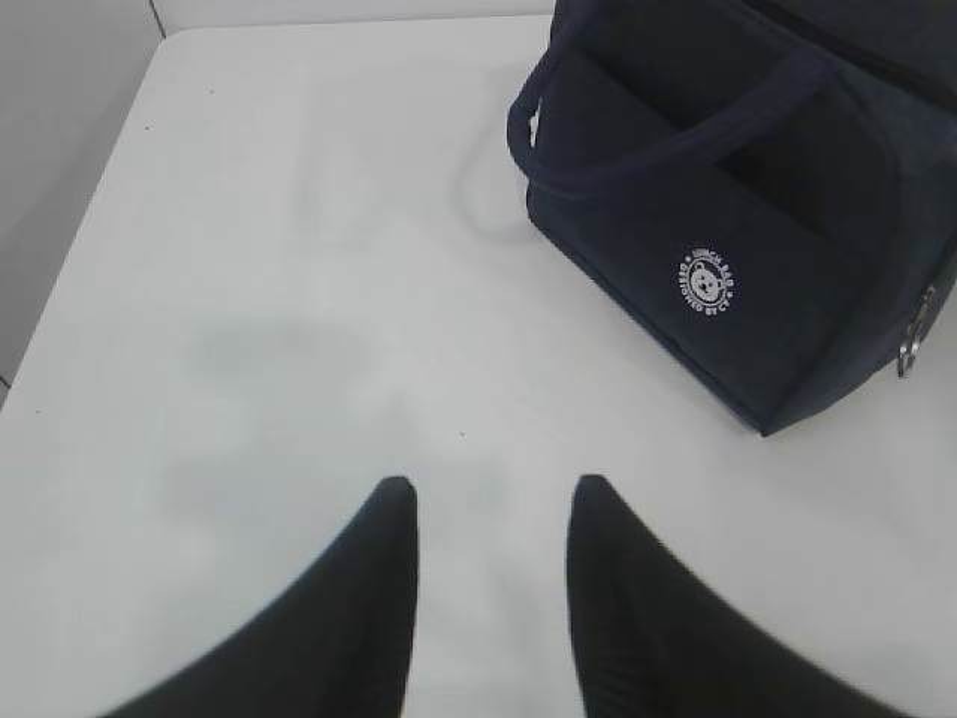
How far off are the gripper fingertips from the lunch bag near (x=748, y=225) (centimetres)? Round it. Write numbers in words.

Twenty-six centimetres.

